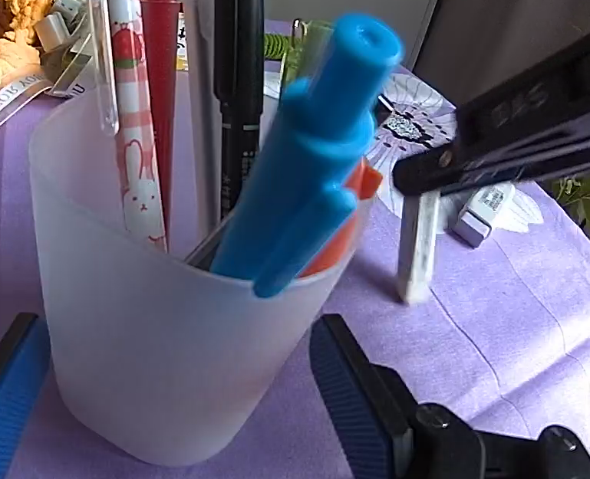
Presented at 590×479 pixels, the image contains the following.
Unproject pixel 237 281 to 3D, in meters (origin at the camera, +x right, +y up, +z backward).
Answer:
(-0.009, -0.007, -0.077)

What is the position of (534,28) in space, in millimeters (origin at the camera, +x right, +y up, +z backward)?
(459, 360, -719)

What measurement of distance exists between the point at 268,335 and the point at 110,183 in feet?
0.201

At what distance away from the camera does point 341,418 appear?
100 millimetres

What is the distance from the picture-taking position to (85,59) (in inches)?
9.18

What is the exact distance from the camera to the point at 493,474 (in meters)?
0.075

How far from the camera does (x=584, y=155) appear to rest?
17.2cm

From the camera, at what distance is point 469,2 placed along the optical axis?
32.49 inches

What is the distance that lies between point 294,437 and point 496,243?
193 mm

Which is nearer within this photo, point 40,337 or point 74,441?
point 40,337

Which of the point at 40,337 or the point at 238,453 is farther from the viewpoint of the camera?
the point at 238,453

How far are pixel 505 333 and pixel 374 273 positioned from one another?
0.078 meters

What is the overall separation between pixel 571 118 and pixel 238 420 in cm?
11.8

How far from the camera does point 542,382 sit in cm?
20.6

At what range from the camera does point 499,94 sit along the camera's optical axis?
11.8 cm

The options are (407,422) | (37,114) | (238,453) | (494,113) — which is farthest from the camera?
(37,114)

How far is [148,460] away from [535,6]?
2.942ft

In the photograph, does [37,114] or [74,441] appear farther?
[37,114]

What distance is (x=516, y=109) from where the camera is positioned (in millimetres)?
114

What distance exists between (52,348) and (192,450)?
4.9cm

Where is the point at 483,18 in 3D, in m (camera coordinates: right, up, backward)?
(0.397, 0.417, -0.808)

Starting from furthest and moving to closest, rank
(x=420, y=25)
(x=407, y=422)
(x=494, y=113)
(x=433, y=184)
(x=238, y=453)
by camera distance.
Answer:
(x=420, y=25) → (x=433, y=184) → (x=238, y=453) → (x=494, y=113) → (x=407, y=422)

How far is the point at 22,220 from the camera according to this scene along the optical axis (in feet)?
0.589
